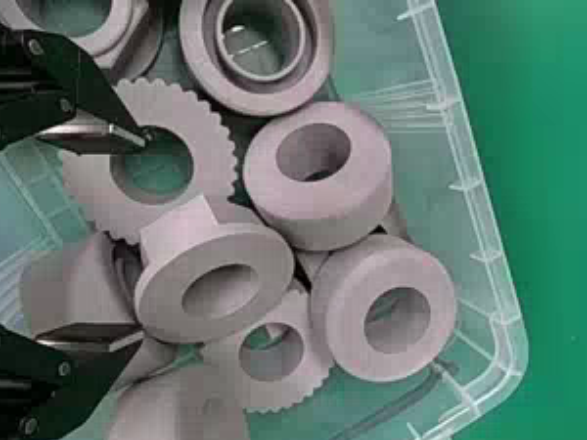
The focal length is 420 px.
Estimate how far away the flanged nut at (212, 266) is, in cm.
23.3
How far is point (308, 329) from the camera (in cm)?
32.2
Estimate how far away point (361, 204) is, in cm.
25.6
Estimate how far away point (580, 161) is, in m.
0.43
